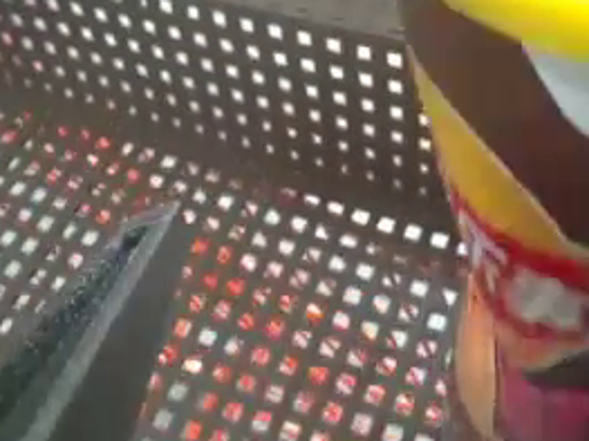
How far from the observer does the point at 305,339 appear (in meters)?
0.279

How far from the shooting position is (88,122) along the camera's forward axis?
0.358 metres

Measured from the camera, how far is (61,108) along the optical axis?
1.185 feet

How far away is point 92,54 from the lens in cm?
32.7

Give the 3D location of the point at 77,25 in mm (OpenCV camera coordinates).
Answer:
(-85, -77, 317)

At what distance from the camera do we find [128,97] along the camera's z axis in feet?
1.093

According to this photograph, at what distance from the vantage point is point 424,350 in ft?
0.874

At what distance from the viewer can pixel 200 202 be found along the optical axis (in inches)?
12.66

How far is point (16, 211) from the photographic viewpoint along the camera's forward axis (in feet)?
1.136

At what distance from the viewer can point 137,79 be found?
32.2 cm
